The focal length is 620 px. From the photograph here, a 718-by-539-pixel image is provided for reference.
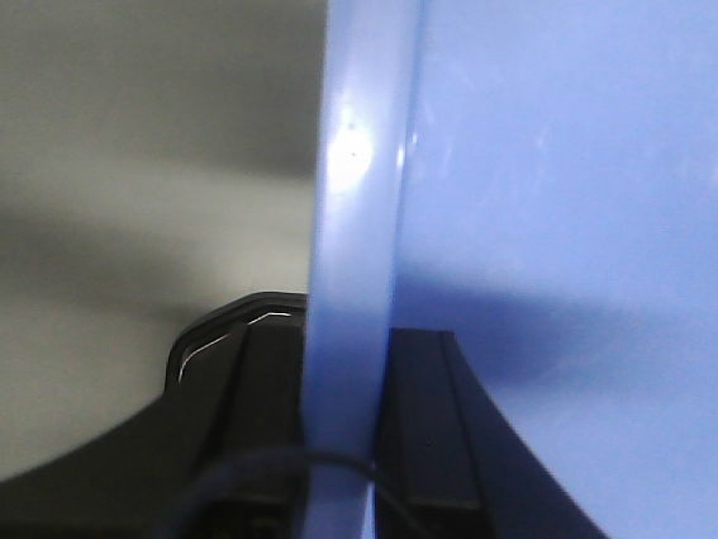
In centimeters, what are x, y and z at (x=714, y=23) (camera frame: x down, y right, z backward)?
(-5.3, 7.6, -13.6)

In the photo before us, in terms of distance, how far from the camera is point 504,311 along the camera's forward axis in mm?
136

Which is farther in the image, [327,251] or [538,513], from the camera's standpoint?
[327,251]

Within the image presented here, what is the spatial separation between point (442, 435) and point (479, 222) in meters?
0.062

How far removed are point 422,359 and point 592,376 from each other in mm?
61

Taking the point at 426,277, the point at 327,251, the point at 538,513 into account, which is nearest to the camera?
the point at 538,513

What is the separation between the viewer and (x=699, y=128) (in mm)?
136

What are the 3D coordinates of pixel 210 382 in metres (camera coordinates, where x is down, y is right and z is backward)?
(0.016, -0.021, -0.087)

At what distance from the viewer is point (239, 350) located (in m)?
0.098

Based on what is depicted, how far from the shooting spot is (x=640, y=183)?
0.135 m

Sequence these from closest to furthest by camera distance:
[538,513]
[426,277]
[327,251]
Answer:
[538,513]
[327,251]
[426,277]

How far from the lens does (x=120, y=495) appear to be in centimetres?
6.3

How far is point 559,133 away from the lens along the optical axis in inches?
5.04

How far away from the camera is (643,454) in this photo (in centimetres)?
15.5

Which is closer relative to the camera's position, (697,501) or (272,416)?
(272,416)

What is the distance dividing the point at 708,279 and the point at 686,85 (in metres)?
0.045

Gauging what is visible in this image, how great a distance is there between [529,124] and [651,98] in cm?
2.6

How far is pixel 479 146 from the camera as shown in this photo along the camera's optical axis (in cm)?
12.9

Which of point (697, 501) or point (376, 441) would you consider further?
point (697, 501)

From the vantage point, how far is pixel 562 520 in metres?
0.068

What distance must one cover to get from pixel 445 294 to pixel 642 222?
0.147 feet

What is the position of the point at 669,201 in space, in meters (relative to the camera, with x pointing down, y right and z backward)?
(-0.015, 0.067, -0.138)
